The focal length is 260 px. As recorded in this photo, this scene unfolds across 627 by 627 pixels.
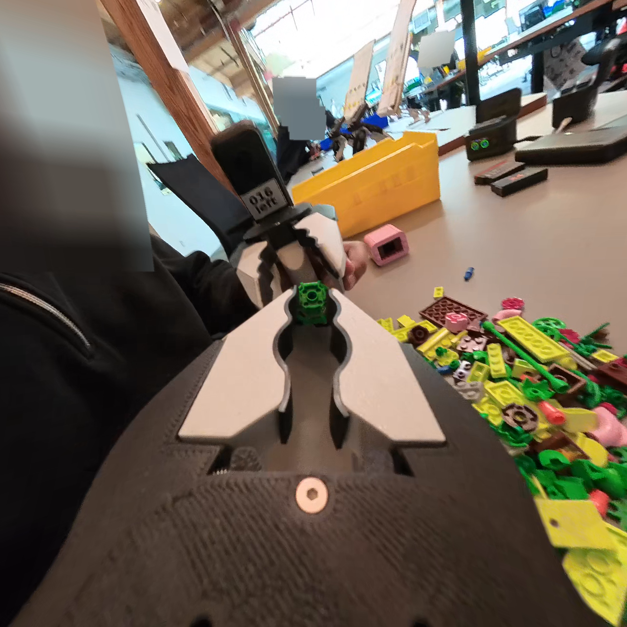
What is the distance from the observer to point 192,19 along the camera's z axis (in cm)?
427.9

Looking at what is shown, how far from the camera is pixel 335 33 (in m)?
4.75

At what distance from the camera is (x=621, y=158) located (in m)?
0.32

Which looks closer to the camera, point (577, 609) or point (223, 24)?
point (577, 609)

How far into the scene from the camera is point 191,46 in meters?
4.55

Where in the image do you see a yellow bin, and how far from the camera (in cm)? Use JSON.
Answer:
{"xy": [369, 183], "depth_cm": 44.0}

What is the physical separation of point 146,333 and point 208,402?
0.936 ft

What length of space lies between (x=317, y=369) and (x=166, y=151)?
5.71 metres

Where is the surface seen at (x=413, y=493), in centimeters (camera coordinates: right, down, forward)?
(1.9, 3.4, 5.0)

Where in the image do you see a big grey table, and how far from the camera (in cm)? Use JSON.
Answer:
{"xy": [508, 244], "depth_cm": 28.6}

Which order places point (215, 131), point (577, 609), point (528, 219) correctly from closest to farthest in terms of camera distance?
1. point (577, 609)
2. point (528, 219)
3. point (215, 131)

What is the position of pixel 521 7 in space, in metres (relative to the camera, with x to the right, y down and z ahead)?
(3.159, -4.658, 3.998)

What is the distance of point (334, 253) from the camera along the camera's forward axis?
0.531 ft

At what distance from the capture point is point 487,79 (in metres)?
4.63

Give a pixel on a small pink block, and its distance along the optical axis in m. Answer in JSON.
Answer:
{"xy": [386, 249], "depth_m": 0.372}

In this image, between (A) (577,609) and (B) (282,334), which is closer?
(A) (577,609)

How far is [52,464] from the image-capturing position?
0.21 m

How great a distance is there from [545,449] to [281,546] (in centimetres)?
15.5

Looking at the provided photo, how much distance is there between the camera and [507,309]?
21.7 centimetres

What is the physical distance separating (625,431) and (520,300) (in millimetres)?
112
